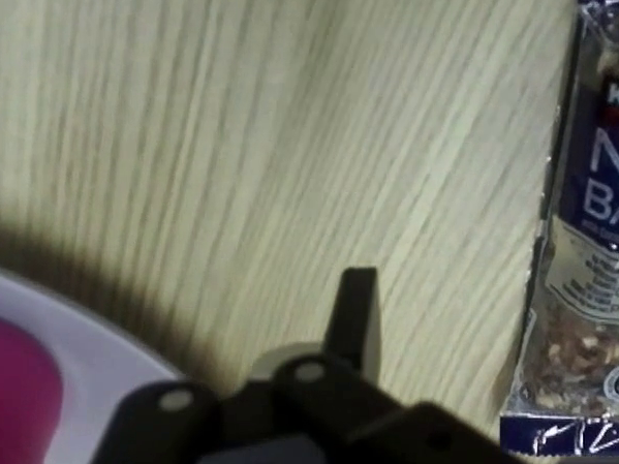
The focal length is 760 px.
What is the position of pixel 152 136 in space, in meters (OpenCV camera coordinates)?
(-0.040, -0.025, 0.207)

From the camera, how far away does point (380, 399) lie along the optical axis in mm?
109

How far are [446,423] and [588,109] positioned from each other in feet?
0.34

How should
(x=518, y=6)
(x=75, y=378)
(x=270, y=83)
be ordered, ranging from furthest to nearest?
(x=75, y=378) → (x=270, y=83) → (x=518, y=6)

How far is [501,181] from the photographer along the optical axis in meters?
0.20

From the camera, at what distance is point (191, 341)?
24.8cm

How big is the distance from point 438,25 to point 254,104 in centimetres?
5.1

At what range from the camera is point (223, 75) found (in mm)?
194

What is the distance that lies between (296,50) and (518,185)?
68 millimetres

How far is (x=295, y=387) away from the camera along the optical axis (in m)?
0.12

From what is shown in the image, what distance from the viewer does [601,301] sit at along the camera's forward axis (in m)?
0.19

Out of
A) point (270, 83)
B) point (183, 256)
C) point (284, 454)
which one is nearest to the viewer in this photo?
point (284, 454)

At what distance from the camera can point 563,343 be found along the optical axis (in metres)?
0.21

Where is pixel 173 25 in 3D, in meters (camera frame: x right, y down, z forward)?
(-0.032, -0.050, 0.189)

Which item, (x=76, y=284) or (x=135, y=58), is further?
(x=76, y=284)

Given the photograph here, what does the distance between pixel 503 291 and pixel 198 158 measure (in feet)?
0.31

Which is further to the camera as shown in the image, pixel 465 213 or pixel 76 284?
pixel 76 284

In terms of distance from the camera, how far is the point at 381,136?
19.7cm

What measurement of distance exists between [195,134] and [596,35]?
0.10 m

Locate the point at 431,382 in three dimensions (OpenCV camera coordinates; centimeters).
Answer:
(4.0, 4.9, 24.4)

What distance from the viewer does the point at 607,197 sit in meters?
0.18

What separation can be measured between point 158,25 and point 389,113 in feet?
0.19

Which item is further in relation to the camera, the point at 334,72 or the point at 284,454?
the point at 334,72
